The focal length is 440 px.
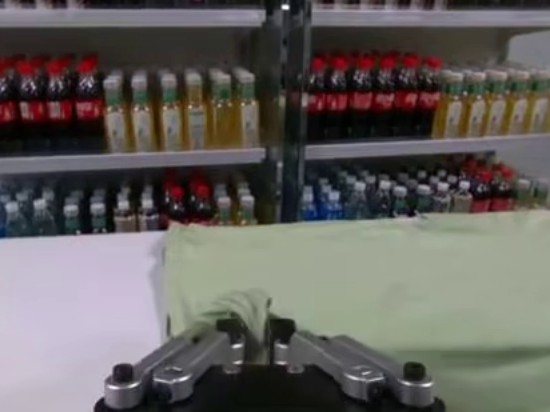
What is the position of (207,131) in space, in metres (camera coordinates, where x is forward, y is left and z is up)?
(1.221, 0.191, 0.207)

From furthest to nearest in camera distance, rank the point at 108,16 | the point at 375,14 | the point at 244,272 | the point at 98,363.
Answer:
the point at 375,14, the point at 108,16, the point at 244,272, the point at 98,363

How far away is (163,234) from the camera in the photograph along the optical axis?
0.510m

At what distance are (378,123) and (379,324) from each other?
1067 millimetres

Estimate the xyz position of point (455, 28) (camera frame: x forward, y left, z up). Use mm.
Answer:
(1649, -633, 627)

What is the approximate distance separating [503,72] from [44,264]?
1.409 meters

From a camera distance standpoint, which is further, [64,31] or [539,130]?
[539,130]

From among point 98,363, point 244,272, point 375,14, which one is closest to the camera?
point 98,363

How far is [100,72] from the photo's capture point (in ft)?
3.960

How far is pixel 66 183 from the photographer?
1345 mm

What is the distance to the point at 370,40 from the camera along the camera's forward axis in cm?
155.5

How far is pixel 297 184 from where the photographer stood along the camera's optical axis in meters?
1.209

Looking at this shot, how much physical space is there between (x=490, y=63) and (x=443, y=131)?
0.485m

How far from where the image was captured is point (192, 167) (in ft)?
4.646

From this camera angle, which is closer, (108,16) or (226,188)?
(108,16)

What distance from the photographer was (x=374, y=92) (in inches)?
51.47

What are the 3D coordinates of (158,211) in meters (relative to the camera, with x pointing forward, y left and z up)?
(1.252, 0.341, -0.016)

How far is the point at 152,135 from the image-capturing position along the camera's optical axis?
117.5cm

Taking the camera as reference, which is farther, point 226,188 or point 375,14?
point 226,188

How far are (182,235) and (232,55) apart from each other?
1098mm

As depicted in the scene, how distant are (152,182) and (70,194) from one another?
25.7 cm

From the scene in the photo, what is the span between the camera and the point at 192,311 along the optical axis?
1.169ft

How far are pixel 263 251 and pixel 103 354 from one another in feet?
0.649
